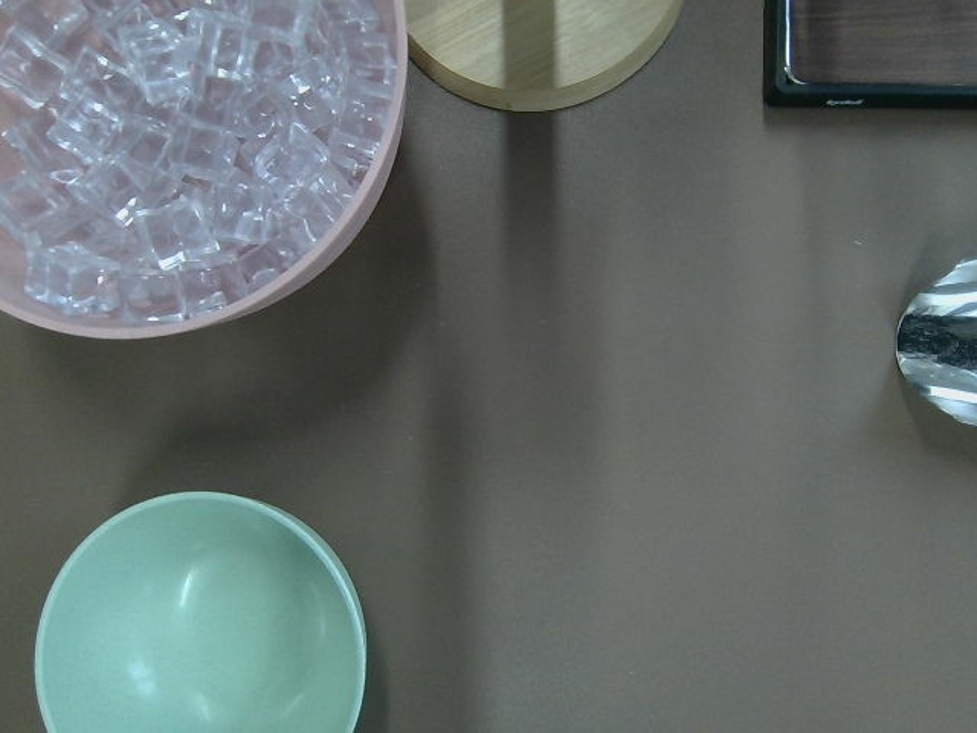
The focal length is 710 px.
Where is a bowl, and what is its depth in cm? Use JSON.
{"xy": [202, 614], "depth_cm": 34.3}
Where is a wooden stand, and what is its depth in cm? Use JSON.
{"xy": [507, 54], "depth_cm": 33.0}
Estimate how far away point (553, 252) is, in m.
0.338
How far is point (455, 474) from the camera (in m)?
0.338
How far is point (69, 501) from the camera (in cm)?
34.9
